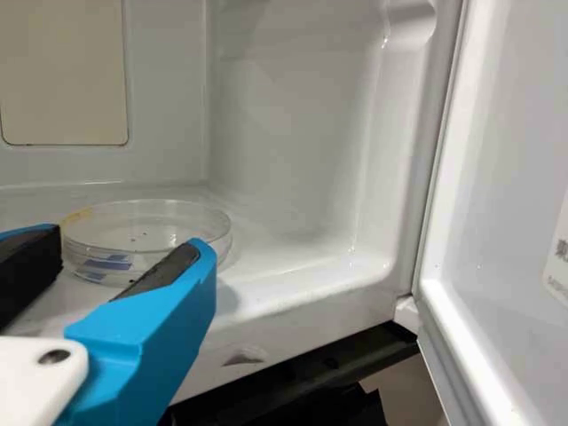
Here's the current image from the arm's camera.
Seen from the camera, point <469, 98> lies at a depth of 16 centimetres.
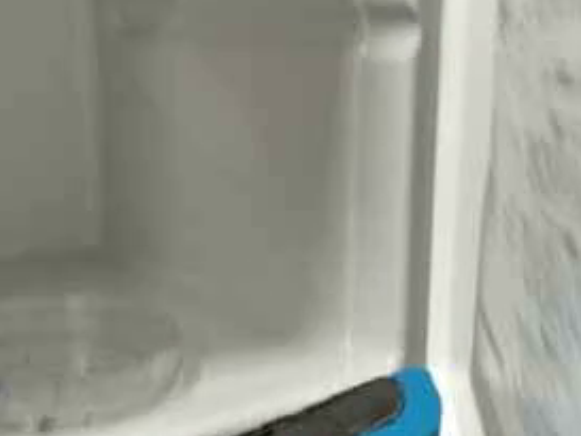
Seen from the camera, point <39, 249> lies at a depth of 50 centimetres.
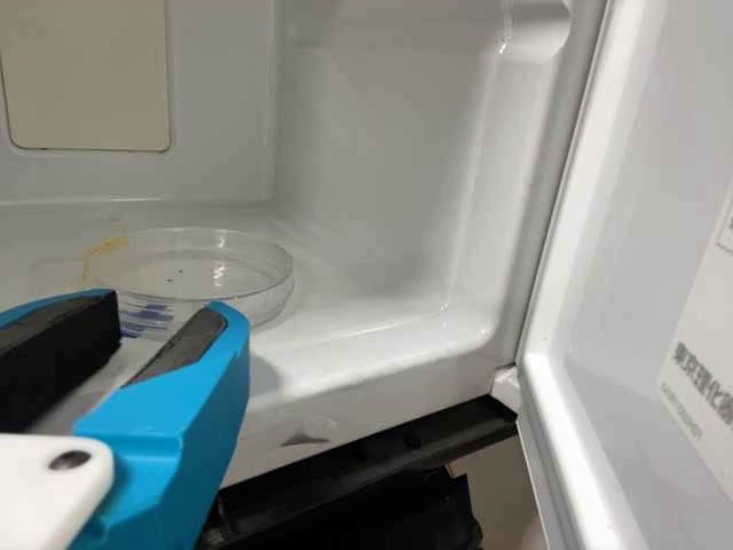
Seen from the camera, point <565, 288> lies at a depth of 19 centimetres.
